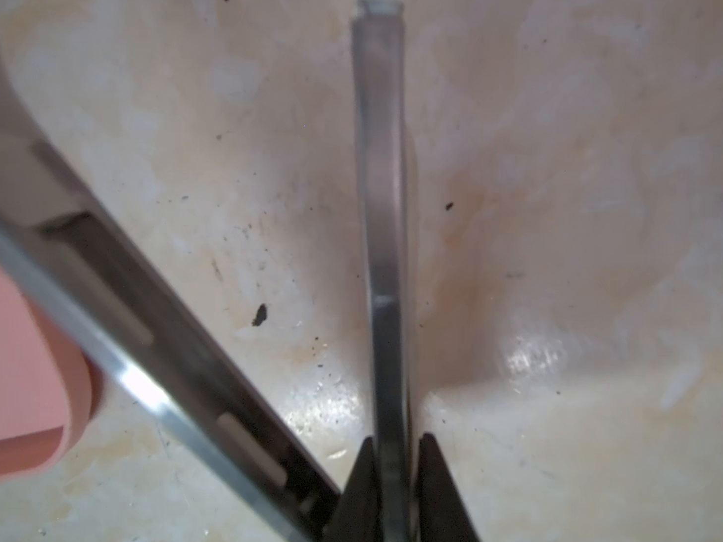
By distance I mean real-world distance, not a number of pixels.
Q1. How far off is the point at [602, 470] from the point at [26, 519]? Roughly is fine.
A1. 25 cm

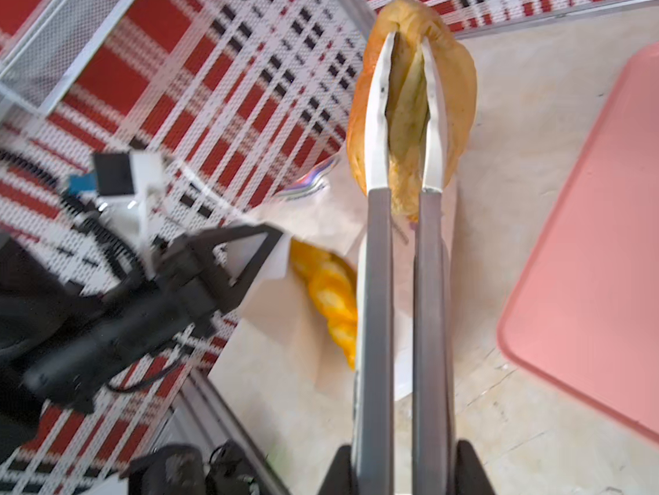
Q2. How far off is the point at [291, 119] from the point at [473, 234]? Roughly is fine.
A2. 48 cm

